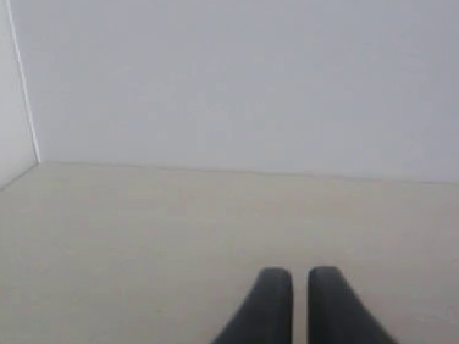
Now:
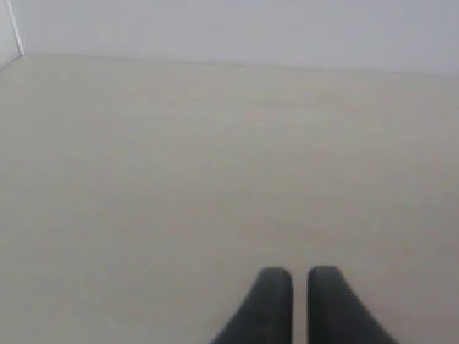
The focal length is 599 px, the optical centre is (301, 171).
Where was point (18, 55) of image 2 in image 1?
[35, 163]
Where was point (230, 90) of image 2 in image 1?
[236, 195]
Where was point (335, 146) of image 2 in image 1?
[338, 252]
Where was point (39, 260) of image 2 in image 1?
out of view
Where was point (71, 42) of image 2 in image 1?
[85, 149]
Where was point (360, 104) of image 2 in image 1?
[362, 209]
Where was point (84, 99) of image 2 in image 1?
[96, 205]
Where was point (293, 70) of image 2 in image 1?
[297, 175]
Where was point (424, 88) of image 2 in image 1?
[423, 193]
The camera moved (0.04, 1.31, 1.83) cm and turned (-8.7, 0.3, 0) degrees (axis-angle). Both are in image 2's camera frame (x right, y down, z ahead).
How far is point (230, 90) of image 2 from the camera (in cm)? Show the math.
Same point in image 1: (236, 195)
Lens distortion: small
Corrected for the turn = (236, 195) rotated by (8.7, -0.3, 0) degrees = (232, 104)
Parallax in y = 104 − 90 = 14 px
Pixels from centre = 104 − 171 = -67 px
Depth = (focal length × move down − pixels from centre × move ahead) / parallax = (599 × 1.31 − (-67) × 1.83) / 14 = (784.69 − (-122.61)) / 14 = 907.3 / 14 = 64.8 cm
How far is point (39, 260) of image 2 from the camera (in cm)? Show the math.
Same point in image 1: out of view, so can't triangulate
Depth by eye ≈ 41.1 cm
